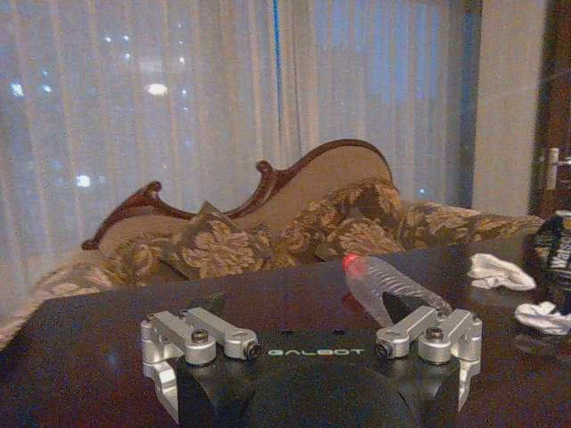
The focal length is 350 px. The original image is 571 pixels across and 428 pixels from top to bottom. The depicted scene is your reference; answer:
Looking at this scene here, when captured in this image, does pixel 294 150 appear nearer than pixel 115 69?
No

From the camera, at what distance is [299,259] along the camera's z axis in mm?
1674

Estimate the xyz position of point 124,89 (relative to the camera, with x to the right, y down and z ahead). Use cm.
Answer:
(-100.0, -79.0, 214.8)

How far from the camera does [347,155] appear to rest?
200.8 cm

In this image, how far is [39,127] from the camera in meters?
2.033

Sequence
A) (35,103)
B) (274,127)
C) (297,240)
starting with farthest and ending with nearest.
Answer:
1. (274,127)
2. (35,103)
3. (297,240)

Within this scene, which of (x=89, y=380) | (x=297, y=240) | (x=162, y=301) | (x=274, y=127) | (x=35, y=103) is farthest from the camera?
(x=274, y=127)

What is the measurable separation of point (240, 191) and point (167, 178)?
1.635ft

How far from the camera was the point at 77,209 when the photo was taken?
216.5 centimetres

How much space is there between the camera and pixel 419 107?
2901 mm

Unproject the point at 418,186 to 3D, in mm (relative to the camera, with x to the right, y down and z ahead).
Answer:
(1118, -267, 2985)

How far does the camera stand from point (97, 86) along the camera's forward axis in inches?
82.62

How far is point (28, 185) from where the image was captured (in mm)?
2054

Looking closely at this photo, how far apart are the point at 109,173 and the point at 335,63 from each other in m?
1.760

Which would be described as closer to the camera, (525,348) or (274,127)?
(525,348)

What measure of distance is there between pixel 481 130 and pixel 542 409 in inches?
102.39

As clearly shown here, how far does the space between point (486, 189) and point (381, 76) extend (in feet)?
3.834

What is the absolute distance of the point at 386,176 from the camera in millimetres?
2115

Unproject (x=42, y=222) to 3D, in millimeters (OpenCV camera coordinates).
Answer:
(-1479, 26, 2107)

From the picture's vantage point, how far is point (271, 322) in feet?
1.469

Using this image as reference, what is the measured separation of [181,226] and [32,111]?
1212mm

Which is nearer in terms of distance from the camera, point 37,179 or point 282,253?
point 282,253

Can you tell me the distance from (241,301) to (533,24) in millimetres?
2518
